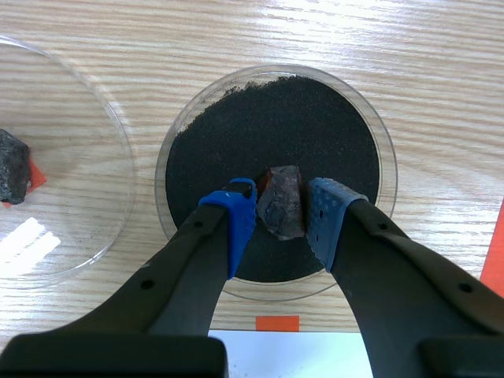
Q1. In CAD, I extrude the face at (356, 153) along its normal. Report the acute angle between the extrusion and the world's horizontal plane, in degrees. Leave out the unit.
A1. 87

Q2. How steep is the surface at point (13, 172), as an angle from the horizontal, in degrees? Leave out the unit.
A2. 89

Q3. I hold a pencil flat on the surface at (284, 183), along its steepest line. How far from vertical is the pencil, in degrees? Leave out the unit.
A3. 45

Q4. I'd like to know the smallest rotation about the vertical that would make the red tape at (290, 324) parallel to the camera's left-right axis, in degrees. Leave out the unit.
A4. 2

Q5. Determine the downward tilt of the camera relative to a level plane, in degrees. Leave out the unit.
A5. 77

